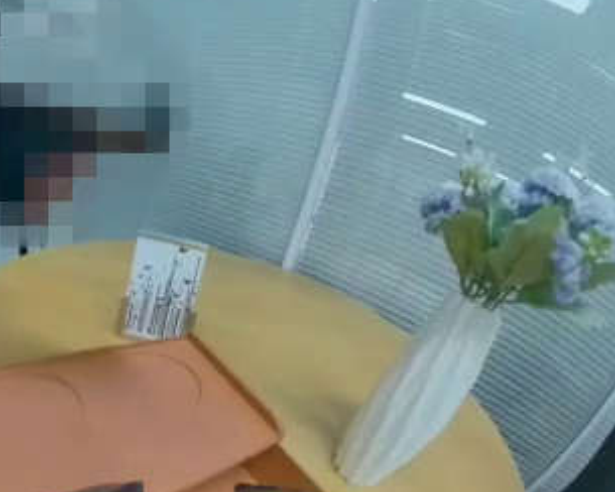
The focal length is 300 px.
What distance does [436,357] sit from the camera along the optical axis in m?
0.245

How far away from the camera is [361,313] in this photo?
84.4 cm

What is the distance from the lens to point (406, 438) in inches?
9.63

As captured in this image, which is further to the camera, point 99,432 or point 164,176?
point 164,176

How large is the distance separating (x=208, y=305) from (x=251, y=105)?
2.420 ft

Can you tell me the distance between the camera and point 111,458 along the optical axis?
4.78 inches

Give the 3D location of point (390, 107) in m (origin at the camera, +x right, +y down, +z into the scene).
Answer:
(0.242, -0.385, 0.910)

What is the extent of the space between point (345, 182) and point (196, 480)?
0.895m

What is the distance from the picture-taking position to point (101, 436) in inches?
5.18

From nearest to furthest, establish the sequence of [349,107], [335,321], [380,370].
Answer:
[380,370] → [335,321] → [349,107]

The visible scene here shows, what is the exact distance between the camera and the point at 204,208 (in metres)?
1.070

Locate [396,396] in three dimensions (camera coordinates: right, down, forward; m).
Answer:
(0.083, 0.122, 0.253)

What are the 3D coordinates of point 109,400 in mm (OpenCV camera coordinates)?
(-133, 105, 161)

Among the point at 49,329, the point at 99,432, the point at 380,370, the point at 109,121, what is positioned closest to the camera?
the point at 109,121

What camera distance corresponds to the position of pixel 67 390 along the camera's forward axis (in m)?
0.149

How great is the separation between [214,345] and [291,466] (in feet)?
0.821

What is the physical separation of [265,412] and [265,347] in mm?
254

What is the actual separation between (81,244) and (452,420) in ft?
2.797

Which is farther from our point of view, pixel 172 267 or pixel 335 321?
pixel 335 321

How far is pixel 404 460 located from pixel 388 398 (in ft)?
0.217

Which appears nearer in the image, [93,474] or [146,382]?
[93,474]

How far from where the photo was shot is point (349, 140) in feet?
3.097

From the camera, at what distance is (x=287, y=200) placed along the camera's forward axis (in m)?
0.999
